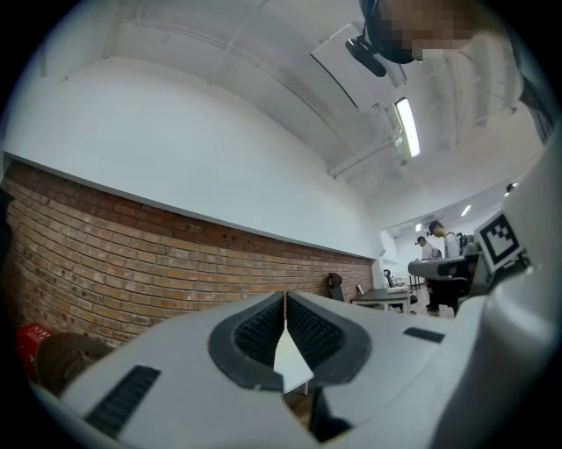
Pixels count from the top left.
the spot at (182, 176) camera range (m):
0.66
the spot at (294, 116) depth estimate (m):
1.59
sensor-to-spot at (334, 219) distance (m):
1.74
